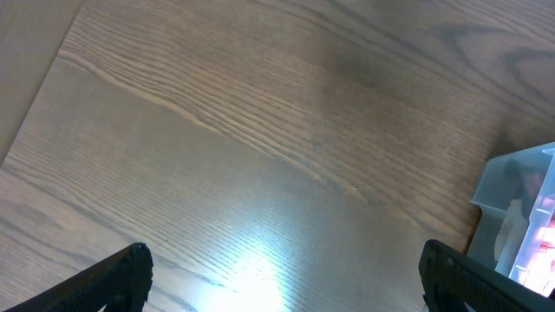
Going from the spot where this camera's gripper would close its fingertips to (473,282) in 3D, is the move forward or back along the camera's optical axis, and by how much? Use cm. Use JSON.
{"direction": "back", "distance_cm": 2.8}

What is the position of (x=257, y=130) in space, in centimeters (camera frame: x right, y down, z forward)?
(-3.0, -3.7, 39.9)

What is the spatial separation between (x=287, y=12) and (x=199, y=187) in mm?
284

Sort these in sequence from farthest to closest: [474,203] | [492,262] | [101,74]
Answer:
[101,74] → [474,203] → [492,262]

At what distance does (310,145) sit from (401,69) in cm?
16.3

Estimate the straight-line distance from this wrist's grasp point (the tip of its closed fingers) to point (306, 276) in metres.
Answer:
0.313

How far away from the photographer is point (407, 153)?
0.378 m

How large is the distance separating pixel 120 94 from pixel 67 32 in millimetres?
139

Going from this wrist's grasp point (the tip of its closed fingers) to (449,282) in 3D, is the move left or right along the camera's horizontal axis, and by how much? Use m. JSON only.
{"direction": "right", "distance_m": 0.048}

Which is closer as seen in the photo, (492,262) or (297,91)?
(492,262)

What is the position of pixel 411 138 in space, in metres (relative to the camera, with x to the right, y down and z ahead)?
(0.179, -0.025, 0.379)

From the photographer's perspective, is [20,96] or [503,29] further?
[20,96]

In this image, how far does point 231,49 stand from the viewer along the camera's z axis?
411 mm

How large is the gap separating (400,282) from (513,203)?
0.543 ft

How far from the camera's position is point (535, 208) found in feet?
0.788

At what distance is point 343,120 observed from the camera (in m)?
0.389

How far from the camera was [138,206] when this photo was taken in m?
0.407

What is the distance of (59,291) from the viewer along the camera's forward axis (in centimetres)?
6.4

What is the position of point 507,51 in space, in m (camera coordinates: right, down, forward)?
(0.309, -0.142, 0.375)

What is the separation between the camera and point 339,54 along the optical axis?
0.396m

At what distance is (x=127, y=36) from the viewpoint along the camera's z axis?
1.404 ft

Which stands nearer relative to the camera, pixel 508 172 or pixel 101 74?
pixel 508 172

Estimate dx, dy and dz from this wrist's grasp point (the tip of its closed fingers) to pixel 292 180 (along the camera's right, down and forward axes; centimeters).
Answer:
(2.0, -0.1, 29.4)

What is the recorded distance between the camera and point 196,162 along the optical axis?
404 millimetres

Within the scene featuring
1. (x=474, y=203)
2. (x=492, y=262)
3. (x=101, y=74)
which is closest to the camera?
(x=492, y=262)

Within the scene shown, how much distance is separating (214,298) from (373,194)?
0.854 ft

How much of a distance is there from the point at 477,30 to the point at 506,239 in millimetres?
278
